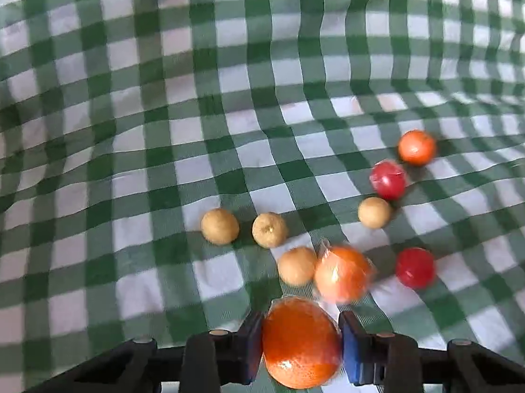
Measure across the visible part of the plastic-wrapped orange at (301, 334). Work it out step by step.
Real span ≈ 3.7 cm
Endpoints: (301, 297), (301, 389)
Span in pixels = 389 - 297 = 92 px
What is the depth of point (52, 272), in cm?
21.9
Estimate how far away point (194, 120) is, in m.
0.331
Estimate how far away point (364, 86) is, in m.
0.389
